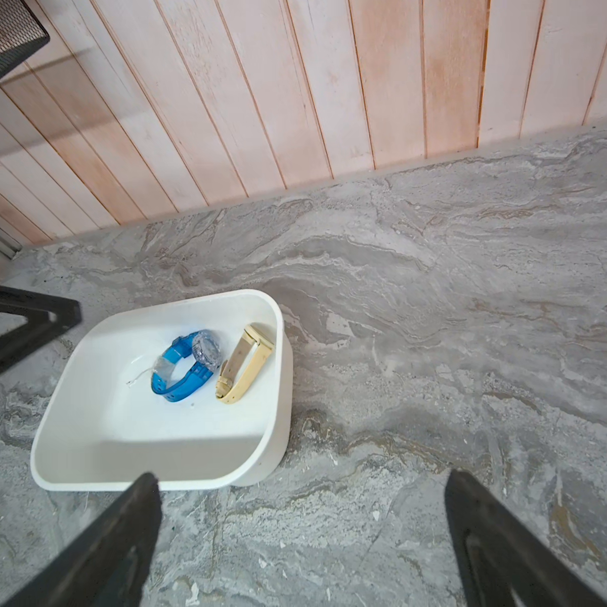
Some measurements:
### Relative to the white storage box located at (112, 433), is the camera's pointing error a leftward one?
no

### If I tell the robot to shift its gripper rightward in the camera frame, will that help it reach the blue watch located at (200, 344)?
no

